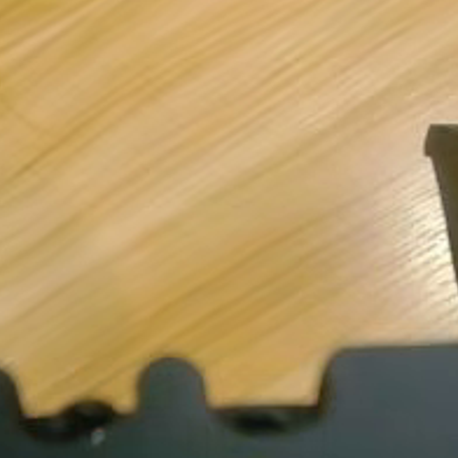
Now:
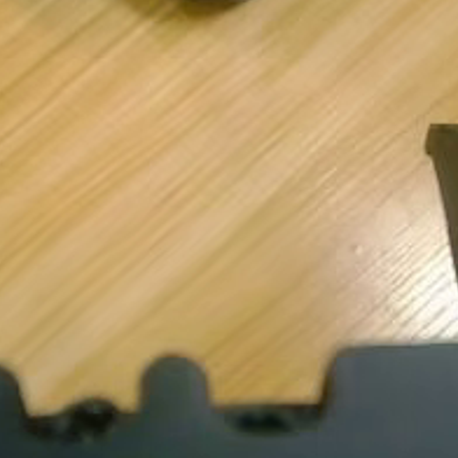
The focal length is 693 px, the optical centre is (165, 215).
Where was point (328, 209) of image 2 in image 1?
[440, 109]
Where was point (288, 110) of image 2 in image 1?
[419, 0]
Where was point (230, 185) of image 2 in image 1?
[344, 68]
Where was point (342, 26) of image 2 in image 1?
out of view
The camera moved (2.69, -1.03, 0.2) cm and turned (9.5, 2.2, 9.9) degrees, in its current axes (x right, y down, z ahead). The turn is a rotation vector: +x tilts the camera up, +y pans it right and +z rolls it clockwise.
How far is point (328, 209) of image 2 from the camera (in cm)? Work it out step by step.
In image 1: (440, 109)
Lens distortion: small
Corrected for the turn = (440, 109) rotated by (-9.5, -2.2, -9.9) degrees = (394, 183)
Disparity in x = 394 - 328 = 66 px
Pixels from centre = 394 - 165 = 229 px
Depth = (focal length · move right - pixels from centre · move ahead) / disparity = (693 · 2.69 - 229 · 0.2) / 66 = (1864.17 - 45.8) / 66 = 1818.37 / 66 = 27.6 cm
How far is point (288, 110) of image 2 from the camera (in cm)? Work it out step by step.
In image 1: (419, 0)
Lens distortion: small
Corrected for the turn = (419, 0) rotated by (-9.5, -2.2, -9.9) degrees = (351, 87)
Disparity in x = 351 - 288 = 63 px
Pixels from centre = 351 - 165 = 186 px
Depth = (focal length · move right - pixels from centre · move ahead) / disparity = (693 · 2.69 - 186 · 0.2) / 63 = (1864.17 - 37.2) / 63 = 1826.97 / 63 = 29.0 cm
